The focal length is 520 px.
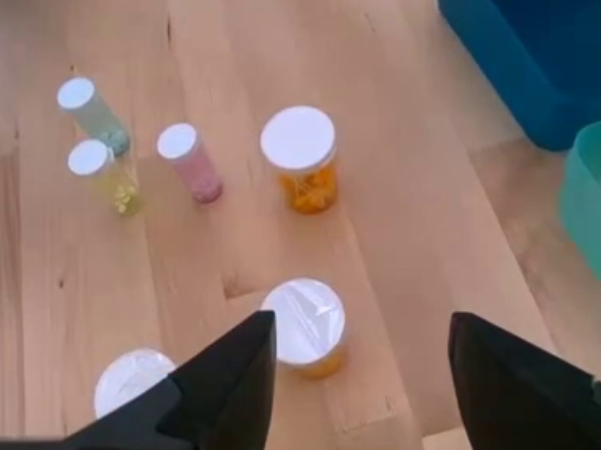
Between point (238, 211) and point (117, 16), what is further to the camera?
point (117, 16)

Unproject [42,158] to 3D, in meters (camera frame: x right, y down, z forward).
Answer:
(-0.204, -0.052, 0.421)

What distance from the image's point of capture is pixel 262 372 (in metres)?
0.09

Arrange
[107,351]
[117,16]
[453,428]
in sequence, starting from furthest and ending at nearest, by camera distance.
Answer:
[117,16] > [107,351] > [453,428]

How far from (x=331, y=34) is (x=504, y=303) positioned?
0.845ft

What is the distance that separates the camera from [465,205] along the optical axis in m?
0.35

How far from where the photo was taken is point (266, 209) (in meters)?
0.37

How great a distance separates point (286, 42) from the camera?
0.44 meters

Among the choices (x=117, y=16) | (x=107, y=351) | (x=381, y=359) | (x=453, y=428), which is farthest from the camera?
(x=117, y=16)

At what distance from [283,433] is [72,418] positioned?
135 millimetres

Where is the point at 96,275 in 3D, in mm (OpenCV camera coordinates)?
(-142, 36, 368)

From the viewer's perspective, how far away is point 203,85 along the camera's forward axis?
1.413 ft

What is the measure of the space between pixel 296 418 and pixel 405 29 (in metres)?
0.31

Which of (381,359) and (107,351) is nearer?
(381,359)

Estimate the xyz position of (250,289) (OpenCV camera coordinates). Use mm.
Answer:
(-33, 43, 347)

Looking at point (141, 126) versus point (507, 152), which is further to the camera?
point (141, 126)

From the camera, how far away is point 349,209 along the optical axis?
1.190 ft

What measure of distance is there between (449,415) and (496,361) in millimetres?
237

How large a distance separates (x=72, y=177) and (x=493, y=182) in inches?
12.30

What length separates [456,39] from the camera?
41.5cm

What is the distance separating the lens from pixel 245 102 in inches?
16.40

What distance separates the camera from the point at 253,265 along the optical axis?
35.4 cm

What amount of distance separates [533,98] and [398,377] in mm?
198
